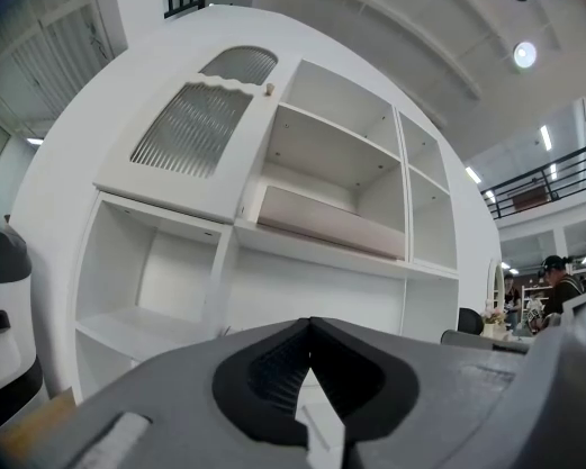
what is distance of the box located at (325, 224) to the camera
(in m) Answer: 0.29 m
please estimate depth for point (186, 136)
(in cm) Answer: 29 cm
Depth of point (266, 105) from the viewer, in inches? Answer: 14 in
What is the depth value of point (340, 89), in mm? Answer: 536 mm
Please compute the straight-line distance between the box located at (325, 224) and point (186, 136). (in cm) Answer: 33 cm
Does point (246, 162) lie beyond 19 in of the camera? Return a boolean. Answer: false
